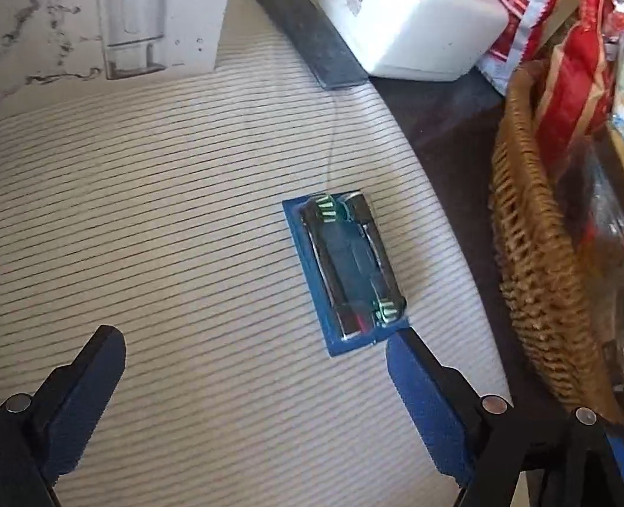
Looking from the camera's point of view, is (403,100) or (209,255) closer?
(209,255)

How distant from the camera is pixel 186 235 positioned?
18.0cm

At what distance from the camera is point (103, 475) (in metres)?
0.138

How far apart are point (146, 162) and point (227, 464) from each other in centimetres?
17.0

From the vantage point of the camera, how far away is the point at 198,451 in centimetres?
15.9

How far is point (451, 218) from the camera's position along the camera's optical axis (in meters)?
0.227

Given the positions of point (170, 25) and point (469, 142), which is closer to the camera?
point (170, 25)

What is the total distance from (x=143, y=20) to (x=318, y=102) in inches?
4.79

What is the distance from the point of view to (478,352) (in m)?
0.210

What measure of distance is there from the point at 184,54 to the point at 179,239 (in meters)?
0.102

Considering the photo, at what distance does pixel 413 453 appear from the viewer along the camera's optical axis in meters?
0.195

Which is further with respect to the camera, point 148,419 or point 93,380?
point 148,419

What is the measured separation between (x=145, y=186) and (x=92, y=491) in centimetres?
17.0

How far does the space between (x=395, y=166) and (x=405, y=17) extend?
0.309ft

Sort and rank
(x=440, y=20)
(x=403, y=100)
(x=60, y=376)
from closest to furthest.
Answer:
(x=60, y=376)
(x=440, y=20)
(x=403, y=100)

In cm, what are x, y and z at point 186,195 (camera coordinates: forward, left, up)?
(18.5, 6.7, 3.1)

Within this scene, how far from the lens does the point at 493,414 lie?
0.071 metres

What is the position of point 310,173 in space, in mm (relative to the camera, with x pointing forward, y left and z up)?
(207, 0, 46)

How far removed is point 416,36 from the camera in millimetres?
195

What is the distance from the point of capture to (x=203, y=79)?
0.198 meters

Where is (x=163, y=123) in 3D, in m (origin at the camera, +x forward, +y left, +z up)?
(0.187, 0.084, 0.075)

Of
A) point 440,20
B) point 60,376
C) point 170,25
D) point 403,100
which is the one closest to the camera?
point 60,376

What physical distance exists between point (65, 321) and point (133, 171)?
0.089 metres
